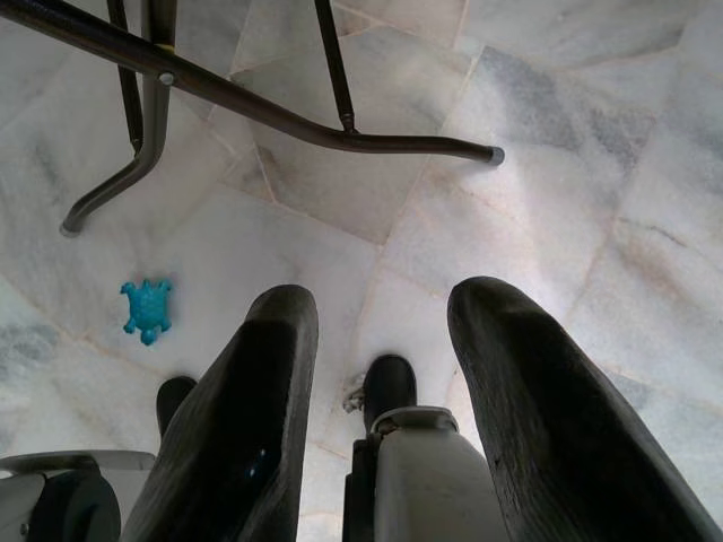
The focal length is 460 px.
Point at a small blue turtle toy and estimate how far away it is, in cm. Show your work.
Pixel: (148, 308)
Edges: (146, 280), (146, 344)
Size in the image = 344 - 280 = 64 px
Physical size ≈ 9.2 cm
Depth = focal length × physical size / size in the image = 460 × 9.2 / 64 = 66.1 cm
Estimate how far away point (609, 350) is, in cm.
63.9
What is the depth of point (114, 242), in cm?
67.4
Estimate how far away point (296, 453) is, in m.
0.067
